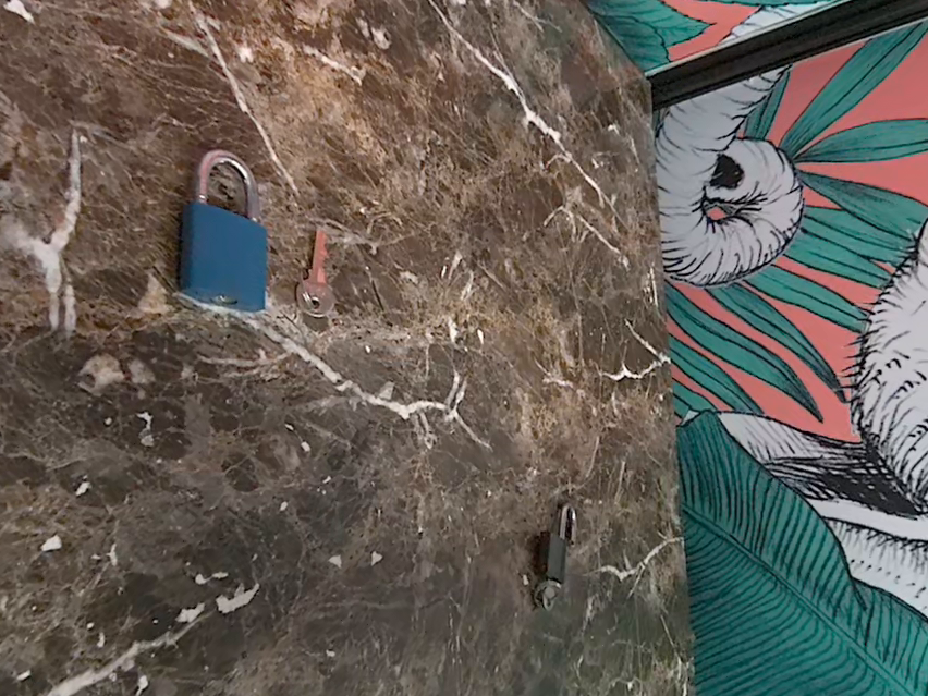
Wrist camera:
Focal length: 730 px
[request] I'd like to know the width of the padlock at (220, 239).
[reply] 3.4 cm
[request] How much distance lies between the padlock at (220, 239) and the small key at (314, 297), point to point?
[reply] 6.3 cm
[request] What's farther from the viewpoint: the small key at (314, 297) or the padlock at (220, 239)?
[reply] The small key
